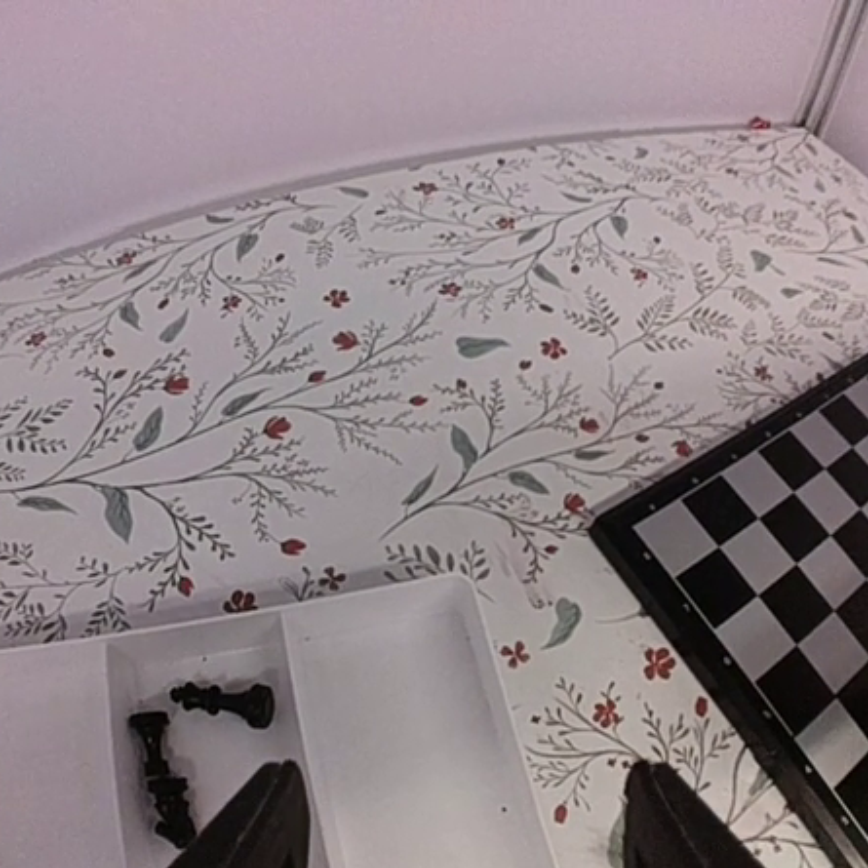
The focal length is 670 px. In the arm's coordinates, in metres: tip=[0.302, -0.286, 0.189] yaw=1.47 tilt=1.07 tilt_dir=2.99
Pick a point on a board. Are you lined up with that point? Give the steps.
Board: pixel (845, 570)
Going straight down, the gripper lands at: (427, 842)
Gap right in the image ≈ 0.214 m
Gap up in the image ≈ 0.117 m
Image right, in the arm's axes = (cos(yaw), sin(yaw)) = (cos(1.47), sin(1.47)) = (0.101, 0.995)
Image up, in the arm's axes = (-sin(yaw), cos(yaw)) = (-0.995, 0.101)
Move = gap right · image right + gap up · image up = 0.214 · (0.101, 0.995) + 0.117 · (-0.995, 0.101) = (-0.095, 0.225) m
New position = tip + move = (0.302, -0.286) + (-0.095, 0.225) = (0.207, -0.061) m
Distance to move = √((-0.095)² + 0.225²) = 0.244 m
Lined up (within 0.02 m)? 0.244 ≥ 0.02, so no
